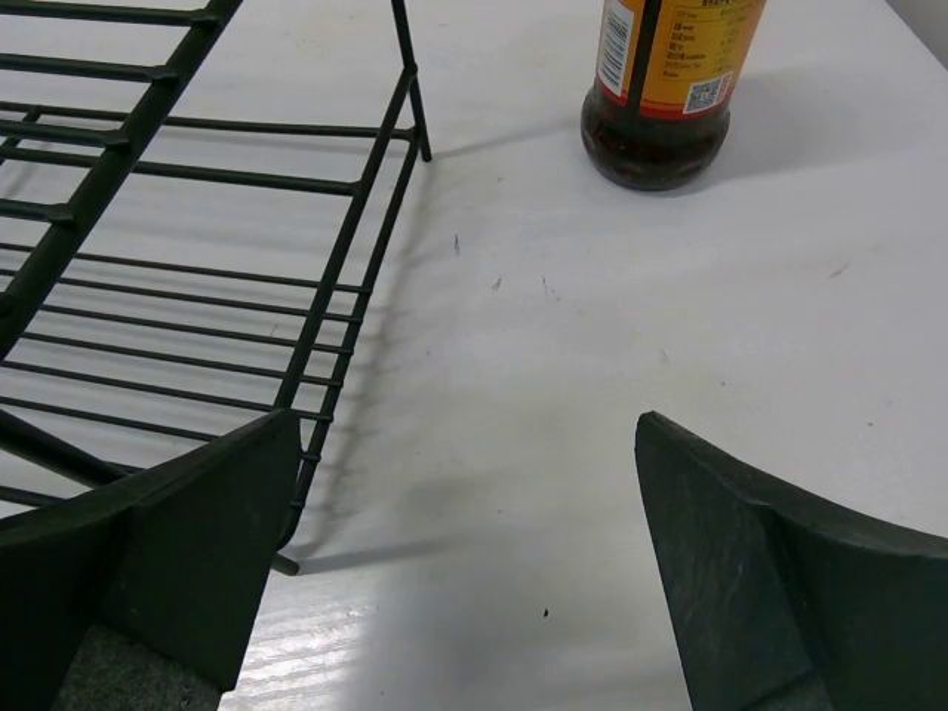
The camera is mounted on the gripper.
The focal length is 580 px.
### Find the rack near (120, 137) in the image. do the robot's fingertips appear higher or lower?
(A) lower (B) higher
A

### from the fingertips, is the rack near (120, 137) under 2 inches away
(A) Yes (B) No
B

